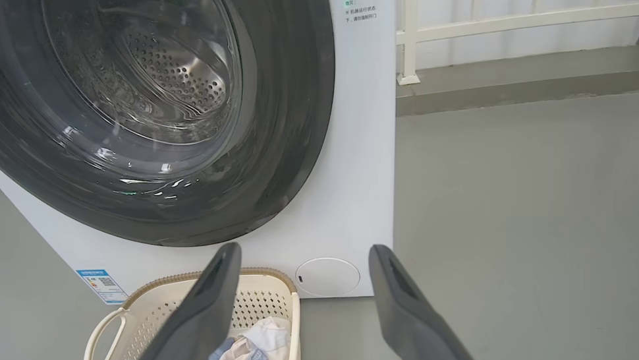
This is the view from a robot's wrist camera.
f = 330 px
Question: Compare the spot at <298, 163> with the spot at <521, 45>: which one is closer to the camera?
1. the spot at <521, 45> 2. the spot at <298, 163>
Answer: 2. the spot at <298, 163>

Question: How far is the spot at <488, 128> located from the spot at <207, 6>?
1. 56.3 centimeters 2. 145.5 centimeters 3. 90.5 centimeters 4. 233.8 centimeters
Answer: 3. 90.5 centimeters

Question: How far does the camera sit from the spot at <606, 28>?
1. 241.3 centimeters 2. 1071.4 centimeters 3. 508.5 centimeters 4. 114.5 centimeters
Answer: 4. 114.5 centimeters

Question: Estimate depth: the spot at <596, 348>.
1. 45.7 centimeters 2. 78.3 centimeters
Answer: 1. 45.7 centimeters

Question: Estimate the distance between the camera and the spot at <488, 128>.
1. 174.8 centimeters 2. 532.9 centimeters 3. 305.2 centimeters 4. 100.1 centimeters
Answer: 4. 100.1 centimeters

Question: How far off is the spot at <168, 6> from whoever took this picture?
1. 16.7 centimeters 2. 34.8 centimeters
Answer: 2. 34.8 centimeters

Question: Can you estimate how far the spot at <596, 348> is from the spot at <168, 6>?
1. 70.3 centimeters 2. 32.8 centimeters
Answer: 1. 70.3 centimeters

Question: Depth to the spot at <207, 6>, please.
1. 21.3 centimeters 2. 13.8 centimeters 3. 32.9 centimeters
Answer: 3. 32.9 centimeters

